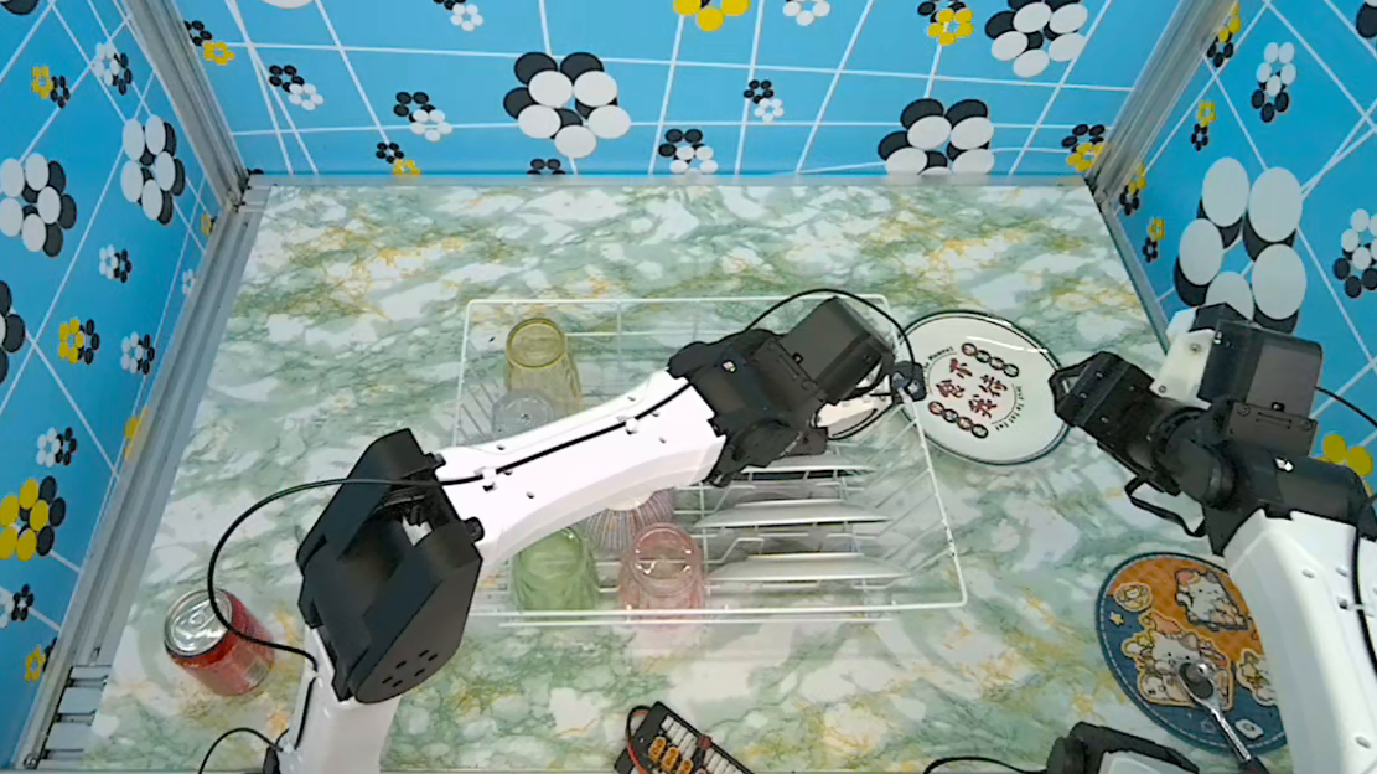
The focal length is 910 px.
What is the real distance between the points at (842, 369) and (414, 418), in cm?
53.5
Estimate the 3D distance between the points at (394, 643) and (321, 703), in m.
0.127
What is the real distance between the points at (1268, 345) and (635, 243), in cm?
69.7
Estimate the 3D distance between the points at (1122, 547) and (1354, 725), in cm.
50.3
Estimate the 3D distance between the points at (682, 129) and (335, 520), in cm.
81.7
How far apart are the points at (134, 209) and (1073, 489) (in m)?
1.077
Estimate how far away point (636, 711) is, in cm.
80.5
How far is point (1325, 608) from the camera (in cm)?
48.0
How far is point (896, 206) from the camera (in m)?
1.200
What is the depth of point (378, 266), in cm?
113.5
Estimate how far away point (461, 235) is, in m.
1.174
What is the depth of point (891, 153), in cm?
124.0
